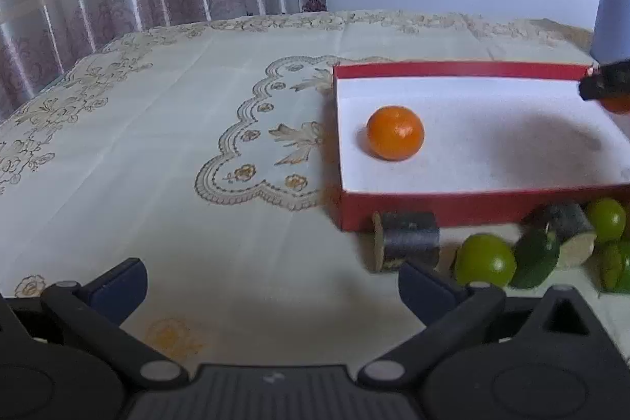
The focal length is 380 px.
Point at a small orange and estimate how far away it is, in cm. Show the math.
Position in the image: (393, 126)
Opposite edges: (395, 106), (395, 160)
Span in pixels = 160 - 106 = 54 px
Physical span ≈ 4.1 cm
Depth = focal length * physical span / span in pixels = 380 * 4.1 / 54 = 28.9 cm
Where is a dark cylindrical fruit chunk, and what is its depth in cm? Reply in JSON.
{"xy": [405, 236], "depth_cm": 18.9}
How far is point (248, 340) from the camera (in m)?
0.184
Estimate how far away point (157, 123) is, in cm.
38.6
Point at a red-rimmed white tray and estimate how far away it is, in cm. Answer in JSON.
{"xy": [513, 141], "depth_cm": 27.9}
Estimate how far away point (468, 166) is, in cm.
26.4
